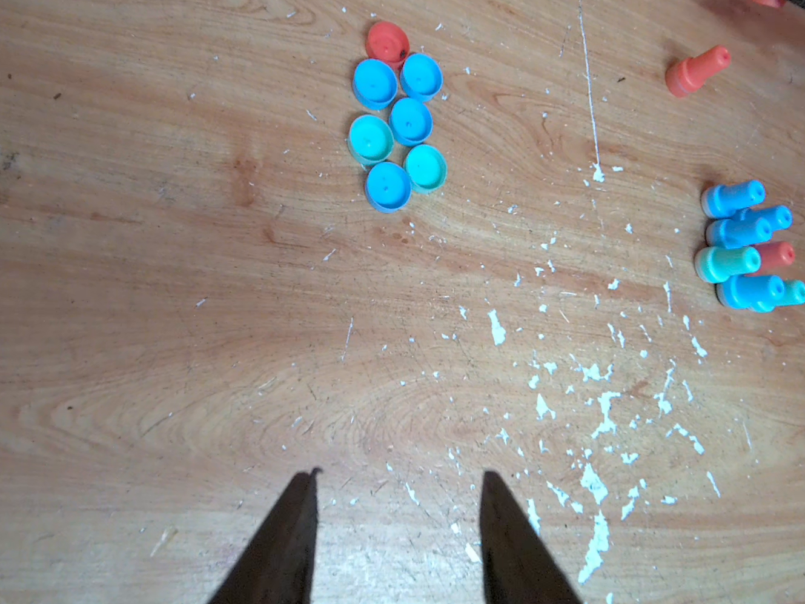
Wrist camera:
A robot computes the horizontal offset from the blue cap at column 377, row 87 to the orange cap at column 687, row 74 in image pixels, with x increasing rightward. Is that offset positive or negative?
Positive
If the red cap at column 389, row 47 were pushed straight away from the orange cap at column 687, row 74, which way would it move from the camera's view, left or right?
Left
